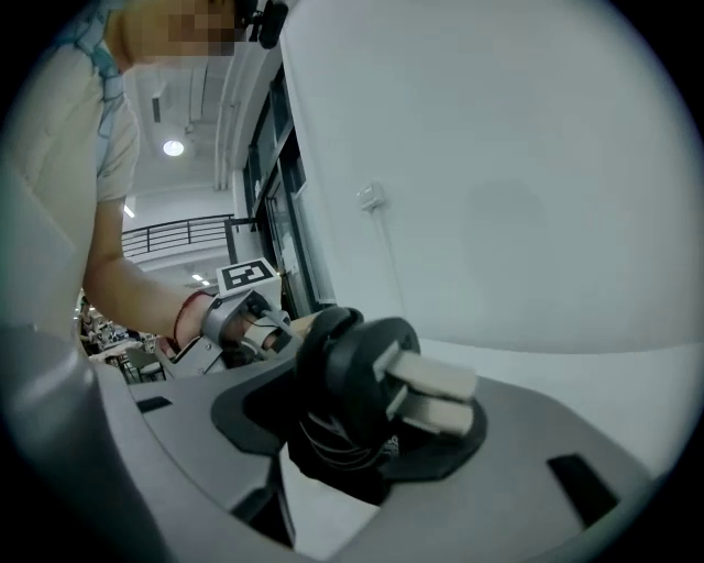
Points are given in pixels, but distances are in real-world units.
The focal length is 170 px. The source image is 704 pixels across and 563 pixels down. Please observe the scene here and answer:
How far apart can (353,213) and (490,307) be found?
573 mm

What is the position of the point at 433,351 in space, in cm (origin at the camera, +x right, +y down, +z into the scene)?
(21.5, 18.7, 37.8)

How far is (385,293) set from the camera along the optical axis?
0.623 metres

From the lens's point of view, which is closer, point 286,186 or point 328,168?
point 328,168

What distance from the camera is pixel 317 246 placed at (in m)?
1.574

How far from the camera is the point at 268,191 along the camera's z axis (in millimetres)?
2240

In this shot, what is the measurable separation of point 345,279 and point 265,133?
11.428 ft

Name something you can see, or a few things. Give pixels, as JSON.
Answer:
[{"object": "two-prong plug", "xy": [428, 394]}]

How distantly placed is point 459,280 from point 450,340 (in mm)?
190

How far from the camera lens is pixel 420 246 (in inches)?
18.82

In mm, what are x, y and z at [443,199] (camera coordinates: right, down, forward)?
(255, -213, 391)

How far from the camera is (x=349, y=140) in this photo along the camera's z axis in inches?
22.67

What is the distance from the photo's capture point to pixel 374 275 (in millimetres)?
646

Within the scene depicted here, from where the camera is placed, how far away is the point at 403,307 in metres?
0.574

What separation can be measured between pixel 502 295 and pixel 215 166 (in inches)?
208.78

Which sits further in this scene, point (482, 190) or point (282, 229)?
point (282, 229)

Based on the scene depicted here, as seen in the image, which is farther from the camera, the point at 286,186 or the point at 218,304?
the point at 286,186

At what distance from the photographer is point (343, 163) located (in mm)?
630
